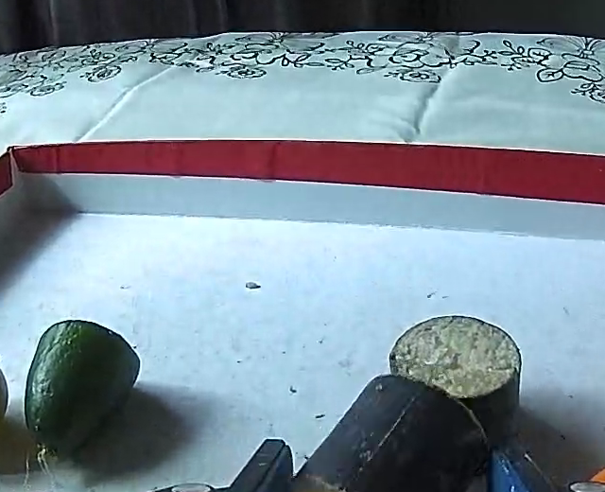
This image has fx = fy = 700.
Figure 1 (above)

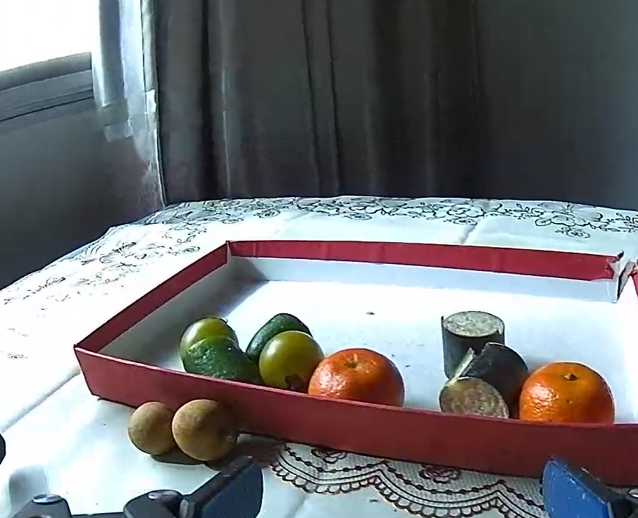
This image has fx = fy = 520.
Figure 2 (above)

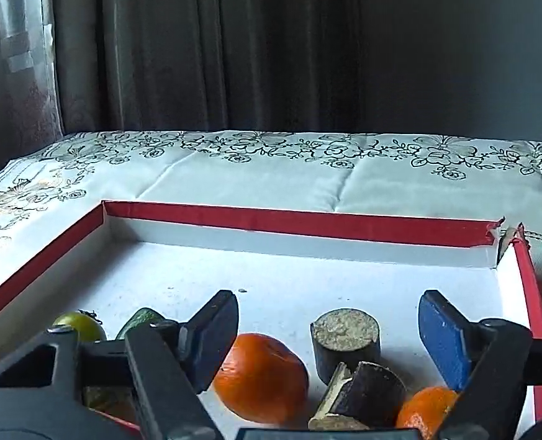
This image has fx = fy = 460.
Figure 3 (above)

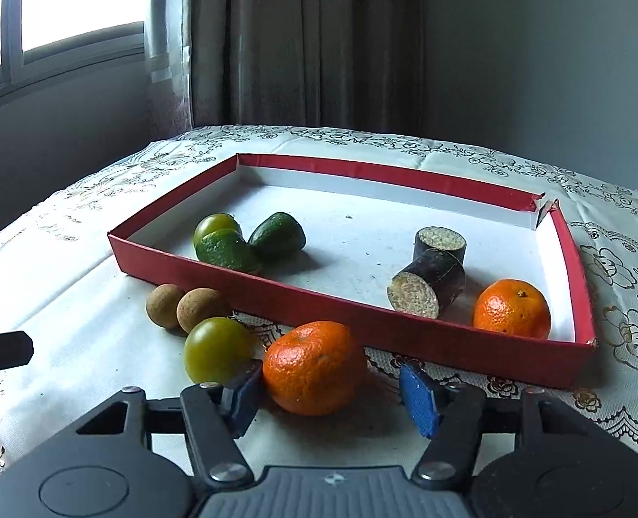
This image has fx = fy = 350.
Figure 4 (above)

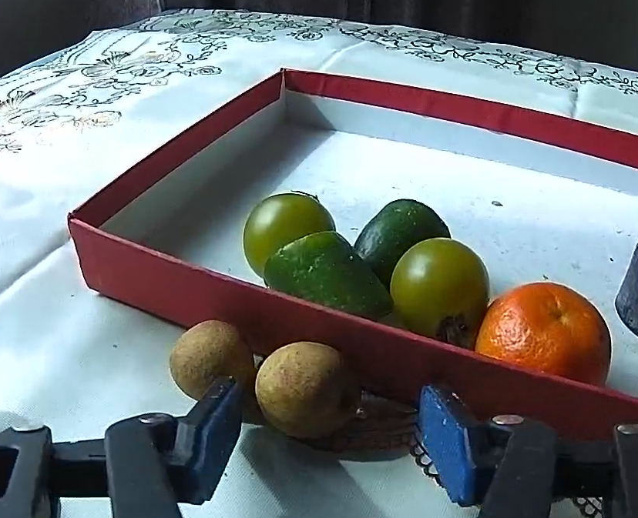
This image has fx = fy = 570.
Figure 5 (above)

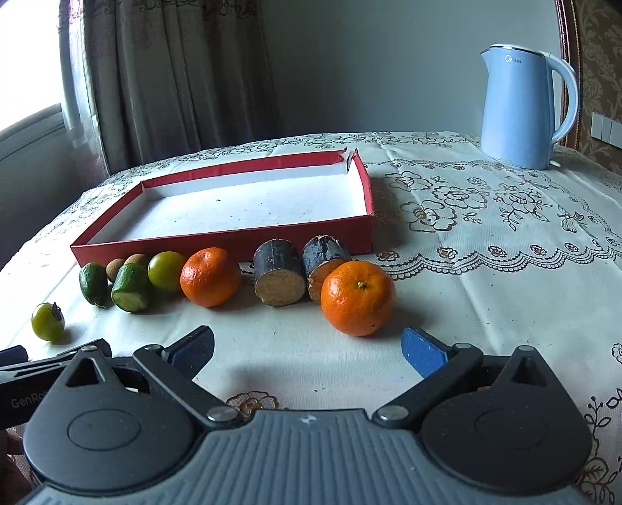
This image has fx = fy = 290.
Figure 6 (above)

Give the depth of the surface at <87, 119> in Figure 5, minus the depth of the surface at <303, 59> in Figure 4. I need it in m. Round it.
-0.44
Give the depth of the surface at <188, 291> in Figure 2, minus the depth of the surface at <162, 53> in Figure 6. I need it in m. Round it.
-0.28
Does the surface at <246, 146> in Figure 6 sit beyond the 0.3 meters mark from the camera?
yes
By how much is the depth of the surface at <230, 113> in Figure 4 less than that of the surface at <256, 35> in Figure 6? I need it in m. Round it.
0.27
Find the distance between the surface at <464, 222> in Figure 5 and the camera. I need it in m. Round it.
0.26
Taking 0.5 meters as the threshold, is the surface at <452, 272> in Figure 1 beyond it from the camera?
no
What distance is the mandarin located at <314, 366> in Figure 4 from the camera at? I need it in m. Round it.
0.11
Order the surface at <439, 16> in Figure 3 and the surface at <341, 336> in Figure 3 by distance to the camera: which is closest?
surface at <341, 336> in Figure 3
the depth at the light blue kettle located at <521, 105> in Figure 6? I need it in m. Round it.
0.35
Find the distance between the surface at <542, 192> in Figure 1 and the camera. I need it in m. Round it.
0.26
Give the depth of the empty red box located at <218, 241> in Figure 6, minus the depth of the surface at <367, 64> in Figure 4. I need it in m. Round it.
-0.79
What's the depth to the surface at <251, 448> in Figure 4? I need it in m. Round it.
0.13
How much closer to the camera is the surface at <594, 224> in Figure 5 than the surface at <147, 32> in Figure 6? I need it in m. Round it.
0.33
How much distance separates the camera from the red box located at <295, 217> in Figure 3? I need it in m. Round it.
0.32
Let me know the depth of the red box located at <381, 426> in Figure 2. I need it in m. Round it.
0.21
